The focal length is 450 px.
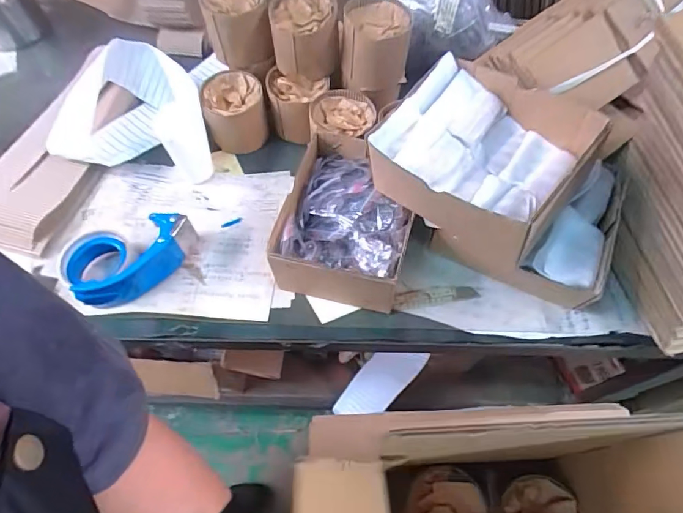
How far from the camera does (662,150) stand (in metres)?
0.492

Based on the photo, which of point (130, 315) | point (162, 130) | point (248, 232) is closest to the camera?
point (130, 315)

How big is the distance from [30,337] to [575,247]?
0.495m

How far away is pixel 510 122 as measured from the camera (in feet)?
1.669

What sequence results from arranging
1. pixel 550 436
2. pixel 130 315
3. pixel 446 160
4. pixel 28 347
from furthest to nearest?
pixel 130 315
pixel 446 160
pixel 550 436
pixel 28 347

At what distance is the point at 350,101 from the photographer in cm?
62.8

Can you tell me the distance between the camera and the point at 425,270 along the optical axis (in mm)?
584

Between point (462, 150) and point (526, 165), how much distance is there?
0.074 meters

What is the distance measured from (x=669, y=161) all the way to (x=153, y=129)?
0.694m

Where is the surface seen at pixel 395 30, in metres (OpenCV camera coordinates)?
(0.069, -0.291, 0.575)

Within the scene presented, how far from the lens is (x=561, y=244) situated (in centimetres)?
48.6

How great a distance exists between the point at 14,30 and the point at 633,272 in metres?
1.067

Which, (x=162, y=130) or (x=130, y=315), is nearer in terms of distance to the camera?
(x=130, y=315)

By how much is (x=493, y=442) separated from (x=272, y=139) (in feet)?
1.735

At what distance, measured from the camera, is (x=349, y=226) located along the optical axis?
0.542m

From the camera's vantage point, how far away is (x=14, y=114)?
75.5 cm

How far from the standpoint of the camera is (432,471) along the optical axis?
516mm

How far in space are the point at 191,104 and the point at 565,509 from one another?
0.738m

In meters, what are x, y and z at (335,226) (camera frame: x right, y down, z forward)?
(-0.008, -0.037, 0.551)

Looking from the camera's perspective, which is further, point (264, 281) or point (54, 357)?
point (264, 281)

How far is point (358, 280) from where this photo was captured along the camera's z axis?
493mm

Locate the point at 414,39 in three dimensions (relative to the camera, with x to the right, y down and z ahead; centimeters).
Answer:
(10.8, -32.3, 66.5)

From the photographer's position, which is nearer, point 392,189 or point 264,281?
point 392,189
